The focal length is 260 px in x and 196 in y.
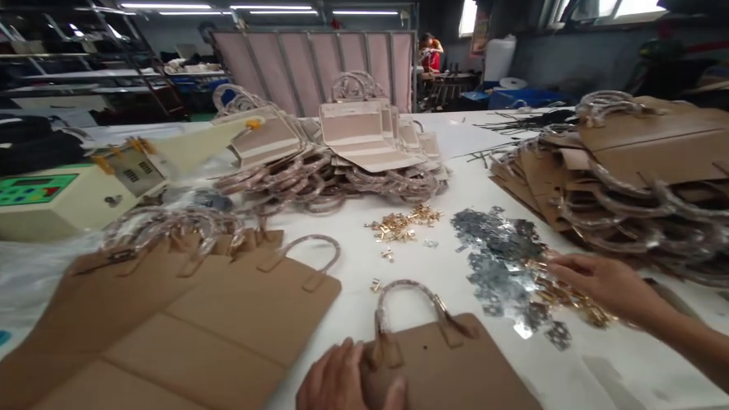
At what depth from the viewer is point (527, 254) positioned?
1.630 ft

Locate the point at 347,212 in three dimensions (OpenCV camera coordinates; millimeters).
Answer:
(-38, 22, 696)

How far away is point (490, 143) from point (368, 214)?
0.731 metres

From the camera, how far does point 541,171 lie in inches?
24.14

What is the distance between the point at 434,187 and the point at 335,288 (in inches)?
13.83

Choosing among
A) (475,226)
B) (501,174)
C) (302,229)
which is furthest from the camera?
(501,174)

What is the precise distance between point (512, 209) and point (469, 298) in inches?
13.04

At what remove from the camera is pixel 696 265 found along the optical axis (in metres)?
0.380

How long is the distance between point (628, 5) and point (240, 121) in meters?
3.359

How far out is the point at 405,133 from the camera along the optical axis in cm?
86.1

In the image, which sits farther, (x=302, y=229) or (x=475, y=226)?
(x=302, y=229)

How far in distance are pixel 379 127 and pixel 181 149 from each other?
60.6 cm

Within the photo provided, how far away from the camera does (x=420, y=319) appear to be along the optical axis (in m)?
0.417

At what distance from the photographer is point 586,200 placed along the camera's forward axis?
0.457 m

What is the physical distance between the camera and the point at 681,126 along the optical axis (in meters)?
0.422

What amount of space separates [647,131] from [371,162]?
0.631 m

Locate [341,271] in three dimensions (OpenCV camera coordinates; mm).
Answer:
(-37, 161, 530)

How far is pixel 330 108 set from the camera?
0.700 m

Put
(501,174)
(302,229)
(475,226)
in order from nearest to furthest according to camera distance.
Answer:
(475,226), (302,229), (501,174)

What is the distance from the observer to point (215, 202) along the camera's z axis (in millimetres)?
712

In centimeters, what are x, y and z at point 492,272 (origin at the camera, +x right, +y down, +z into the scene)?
(23.9, 16.7, 47.7)
